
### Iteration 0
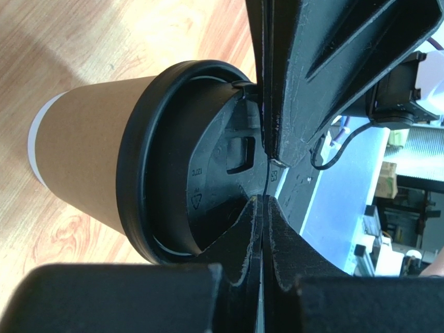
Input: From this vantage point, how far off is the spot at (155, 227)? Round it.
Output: I'd say 0.12 m.
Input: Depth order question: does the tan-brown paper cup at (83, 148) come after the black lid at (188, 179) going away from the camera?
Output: Yep
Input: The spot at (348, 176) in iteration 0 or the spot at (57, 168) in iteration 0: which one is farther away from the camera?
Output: Looks like the spot at (348, 176) in iteration 0.

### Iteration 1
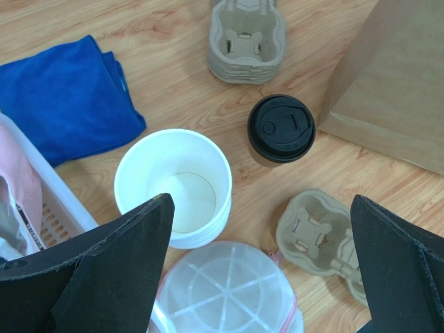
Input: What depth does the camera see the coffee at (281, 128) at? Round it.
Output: Maybe 0.41 m.

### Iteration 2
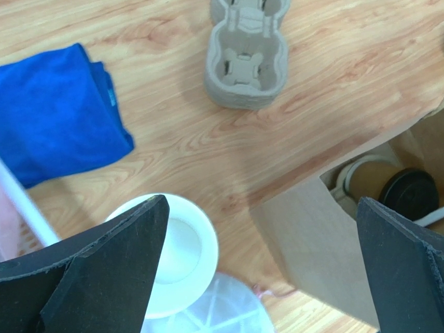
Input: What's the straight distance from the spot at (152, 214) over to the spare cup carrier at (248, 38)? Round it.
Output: Around 0.38 m.
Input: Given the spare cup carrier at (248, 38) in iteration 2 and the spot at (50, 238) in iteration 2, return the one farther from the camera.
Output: The spare cup carrier at (248, 38) in iteration 2, it's more distant.
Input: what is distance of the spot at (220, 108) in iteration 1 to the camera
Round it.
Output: 0.53 m or so.
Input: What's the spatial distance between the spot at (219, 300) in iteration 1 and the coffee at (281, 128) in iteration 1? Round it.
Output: Looks like 0.22 m.
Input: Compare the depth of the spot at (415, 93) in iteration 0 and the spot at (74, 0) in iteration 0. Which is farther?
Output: Looks like the spot at (415, 93) in iteration 0.
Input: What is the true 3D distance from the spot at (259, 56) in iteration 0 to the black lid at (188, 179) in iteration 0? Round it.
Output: About 0.05 m apart.
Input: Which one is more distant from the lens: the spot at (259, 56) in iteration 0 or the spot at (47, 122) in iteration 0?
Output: The spot at (47, 122) in iteration 0, by depth.
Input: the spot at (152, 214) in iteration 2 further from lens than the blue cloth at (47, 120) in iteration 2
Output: Nope
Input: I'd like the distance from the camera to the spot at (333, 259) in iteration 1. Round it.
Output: The camera is 0.44 m from the spot at (333, 259) in iteration 1.
